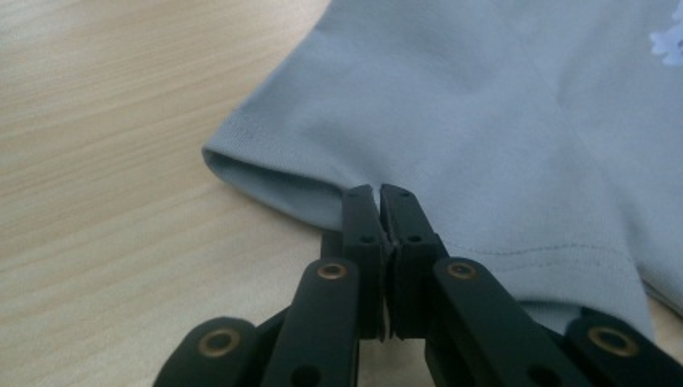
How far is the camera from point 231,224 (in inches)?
4.54

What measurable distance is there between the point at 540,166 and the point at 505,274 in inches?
1.48

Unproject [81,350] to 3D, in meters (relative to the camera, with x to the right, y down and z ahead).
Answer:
(-0.073, 0.044, 0.097)

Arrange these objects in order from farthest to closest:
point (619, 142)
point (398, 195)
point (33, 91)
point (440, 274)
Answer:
1. point (33, 91)
2. point (619, 142)
3. point (398, 195)
4. point (440, 274)

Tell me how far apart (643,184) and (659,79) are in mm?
63

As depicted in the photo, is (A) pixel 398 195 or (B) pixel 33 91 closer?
(A) pixel 398 195

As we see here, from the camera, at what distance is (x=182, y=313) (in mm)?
102

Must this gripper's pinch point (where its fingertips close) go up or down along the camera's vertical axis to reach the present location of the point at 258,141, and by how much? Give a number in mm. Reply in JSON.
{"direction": "up", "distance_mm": 24}

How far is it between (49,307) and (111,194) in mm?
38

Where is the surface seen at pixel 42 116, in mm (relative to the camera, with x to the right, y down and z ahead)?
(-115, -30, 134)

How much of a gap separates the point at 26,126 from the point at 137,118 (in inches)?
1.61

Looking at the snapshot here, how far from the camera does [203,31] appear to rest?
157mm

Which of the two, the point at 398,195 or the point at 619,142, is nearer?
the point at 398,195

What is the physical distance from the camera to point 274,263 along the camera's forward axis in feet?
0.360

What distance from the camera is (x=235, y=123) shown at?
4.29 inches

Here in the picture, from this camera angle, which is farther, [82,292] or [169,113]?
[169,113]

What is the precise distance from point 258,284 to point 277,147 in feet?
0.138

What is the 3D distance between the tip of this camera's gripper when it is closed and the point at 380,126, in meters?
0.030

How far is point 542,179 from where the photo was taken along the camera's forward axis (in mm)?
103

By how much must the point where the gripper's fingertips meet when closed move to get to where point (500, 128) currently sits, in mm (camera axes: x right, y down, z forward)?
(43, -29, 3)

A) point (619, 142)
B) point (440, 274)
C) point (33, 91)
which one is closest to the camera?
point (440, 274)

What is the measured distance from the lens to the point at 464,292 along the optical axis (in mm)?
63

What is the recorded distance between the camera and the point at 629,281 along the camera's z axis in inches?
3.55

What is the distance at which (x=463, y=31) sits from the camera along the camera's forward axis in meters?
0.143

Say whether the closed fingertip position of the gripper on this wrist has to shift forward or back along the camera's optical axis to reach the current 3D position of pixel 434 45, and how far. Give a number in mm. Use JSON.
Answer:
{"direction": "forward", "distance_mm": 26}

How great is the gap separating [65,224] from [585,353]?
14.2cm

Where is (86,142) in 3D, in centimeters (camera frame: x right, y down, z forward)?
(-9.5, -1.9, 12.9)
